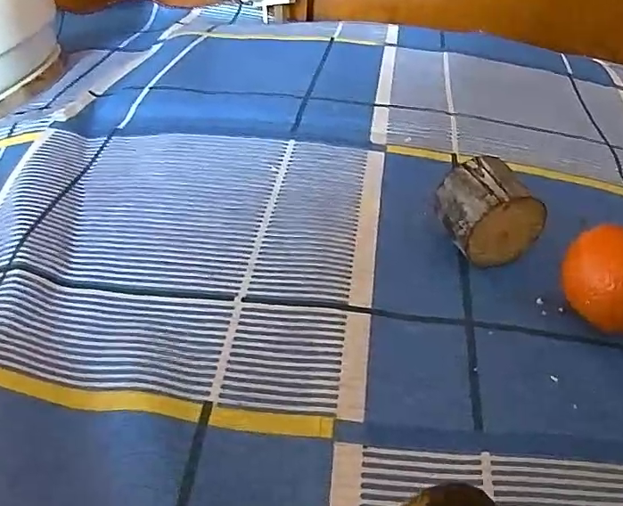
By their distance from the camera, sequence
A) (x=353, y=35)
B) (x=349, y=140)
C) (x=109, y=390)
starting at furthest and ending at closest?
(x=353, y=35) → (x=349, y=140) → (x=109, y=390)

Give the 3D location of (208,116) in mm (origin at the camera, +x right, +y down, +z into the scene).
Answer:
(-56, -74, 282)

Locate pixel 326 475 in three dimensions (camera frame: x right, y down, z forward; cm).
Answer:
(0.3, 5.7, 13.3)

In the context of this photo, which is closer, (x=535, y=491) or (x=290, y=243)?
(x=535, y=491)

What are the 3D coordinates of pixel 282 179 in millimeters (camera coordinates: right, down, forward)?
(-13, -32, 238)

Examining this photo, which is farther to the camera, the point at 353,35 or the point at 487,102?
the point at 353,35

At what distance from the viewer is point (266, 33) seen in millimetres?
393

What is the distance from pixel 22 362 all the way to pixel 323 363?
0.325 feet

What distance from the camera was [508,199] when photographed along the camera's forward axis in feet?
0.596

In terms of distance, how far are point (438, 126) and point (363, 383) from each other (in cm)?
17.2

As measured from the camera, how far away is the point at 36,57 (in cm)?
33.4

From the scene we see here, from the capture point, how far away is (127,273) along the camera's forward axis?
19.2cm

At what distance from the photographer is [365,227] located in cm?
21.4

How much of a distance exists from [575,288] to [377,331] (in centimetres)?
6.8

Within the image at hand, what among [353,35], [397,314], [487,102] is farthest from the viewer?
[353,35]

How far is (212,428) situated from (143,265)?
7.5cm

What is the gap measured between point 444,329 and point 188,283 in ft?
0.290

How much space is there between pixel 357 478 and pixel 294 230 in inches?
4.15

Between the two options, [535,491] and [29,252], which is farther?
[29,252]

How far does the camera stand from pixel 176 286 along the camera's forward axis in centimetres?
18.6

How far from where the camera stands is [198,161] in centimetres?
24.8

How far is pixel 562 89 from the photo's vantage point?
342mm

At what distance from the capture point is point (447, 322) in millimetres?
177
